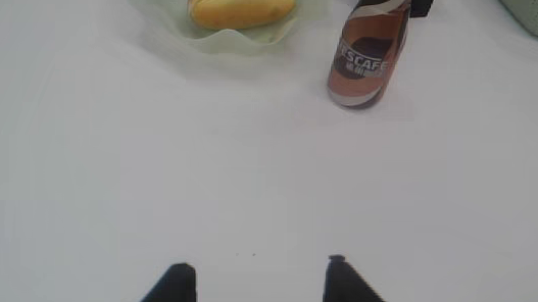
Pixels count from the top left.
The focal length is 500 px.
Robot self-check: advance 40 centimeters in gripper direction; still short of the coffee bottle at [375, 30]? no
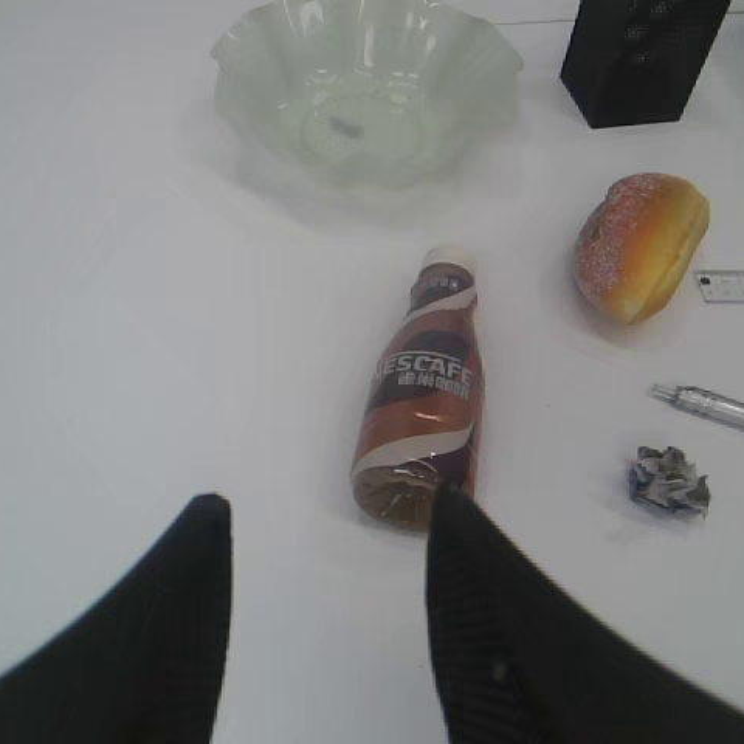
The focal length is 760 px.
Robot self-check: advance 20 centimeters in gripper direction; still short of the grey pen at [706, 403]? yes
